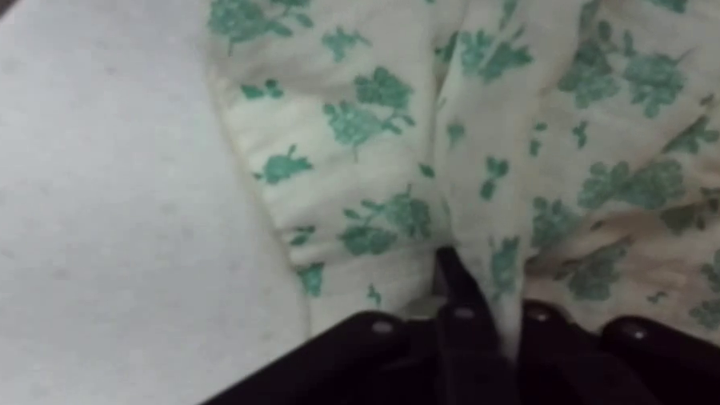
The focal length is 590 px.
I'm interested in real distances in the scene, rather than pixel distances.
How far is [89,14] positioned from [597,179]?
0.441 feet

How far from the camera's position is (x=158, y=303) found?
16.7cm

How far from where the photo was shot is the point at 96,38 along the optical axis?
14.5 cm

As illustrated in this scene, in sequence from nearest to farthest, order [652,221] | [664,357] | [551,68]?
1. [664,357]
2. [551,68]
3. [652,221]

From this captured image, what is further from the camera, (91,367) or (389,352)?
(91,367)

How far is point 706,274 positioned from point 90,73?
0.180 meters

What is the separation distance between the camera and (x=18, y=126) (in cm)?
15.0

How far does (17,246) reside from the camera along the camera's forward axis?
0.160m

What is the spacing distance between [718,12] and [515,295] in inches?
3.49

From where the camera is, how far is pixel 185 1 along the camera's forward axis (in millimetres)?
143

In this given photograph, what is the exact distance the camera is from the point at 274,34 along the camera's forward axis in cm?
14.7

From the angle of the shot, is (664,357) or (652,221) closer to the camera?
(664,357)

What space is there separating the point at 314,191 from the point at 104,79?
59 mm

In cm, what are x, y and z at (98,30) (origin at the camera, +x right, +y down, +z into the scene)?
(-6.3, -4.1, 14.4)

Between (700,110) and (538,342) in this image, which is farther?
(700,110)

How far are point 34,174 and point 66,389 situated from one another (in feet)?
0.218

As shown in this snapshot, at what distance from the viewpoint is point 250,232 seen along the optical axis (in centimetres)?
16.1

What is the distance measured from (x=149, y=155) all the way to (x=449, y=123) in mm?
78

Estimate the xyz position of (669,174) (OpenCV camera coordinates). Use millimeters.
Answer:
(84, -7, 159)

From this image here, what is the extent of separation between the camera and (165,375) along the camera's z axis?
6.84 inches

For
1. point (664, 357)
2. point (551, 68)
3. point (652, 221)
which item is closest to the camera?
point (664, 357)

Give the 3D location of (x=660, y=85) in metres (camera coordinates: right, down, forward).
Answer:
(0.077, -0.030, 0.152)

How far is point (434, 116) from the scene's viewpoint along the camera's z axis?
153 millimetres
